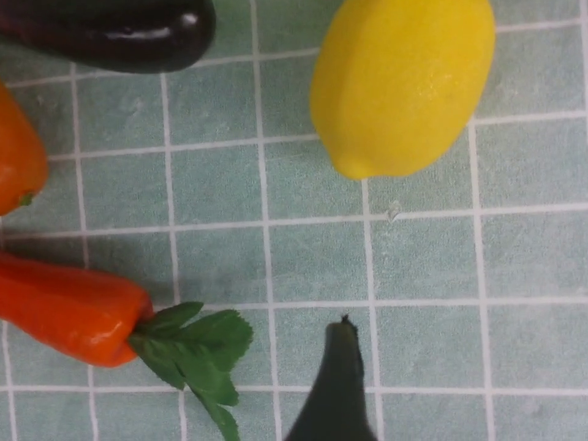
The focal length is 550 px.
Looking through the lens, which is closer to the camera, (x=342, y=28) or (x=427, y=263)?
(x=342, y=28)

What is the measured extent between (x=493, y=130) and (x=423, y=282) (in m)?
0.073

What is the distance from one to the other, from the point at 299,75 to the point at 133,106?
0.085 m

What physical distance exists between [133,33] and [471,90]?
142mm

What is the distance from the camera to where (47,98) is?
285 mm

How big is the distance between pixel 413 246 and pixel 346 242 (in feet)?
0.098

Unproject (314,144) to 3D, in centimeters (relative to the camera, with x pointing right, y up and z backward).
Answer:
(1.0, 3.6, -26.2)

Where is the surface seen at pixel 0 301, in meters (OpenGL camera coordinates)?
(-0.138, -0.038, -0.257)

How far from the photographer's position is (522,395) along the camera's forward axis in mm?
245

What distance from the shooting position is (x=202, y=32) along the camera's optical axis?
24.2 centimetres

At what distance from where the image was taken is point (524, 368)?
0.245 meters

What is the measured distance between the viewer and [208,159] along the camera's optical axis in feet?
0.887

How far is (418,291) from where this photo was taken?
252mm

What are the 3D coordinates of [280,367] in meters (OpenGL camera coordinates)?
(-0.007, -0.070, -0.263)

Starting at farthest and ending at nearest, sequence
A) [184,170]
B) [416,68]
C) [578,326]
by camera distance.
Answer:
[184,170], [578,326], [416,68]

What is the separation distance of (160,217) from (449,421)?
166 mm

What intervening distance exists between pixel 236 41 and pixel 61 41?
0.080 metres

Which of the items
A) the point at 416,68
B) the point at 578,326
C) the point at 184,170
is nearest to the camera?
the point at 416,68

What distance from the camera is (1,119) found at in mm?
245

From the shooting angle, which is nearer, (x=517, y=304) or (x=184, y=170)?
(x=517, y=304)

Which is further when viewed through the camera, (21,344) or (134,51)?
(21,344)

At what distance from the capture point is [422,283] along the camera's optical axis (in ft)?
0.828

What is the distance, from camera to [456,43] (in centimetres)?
19.7
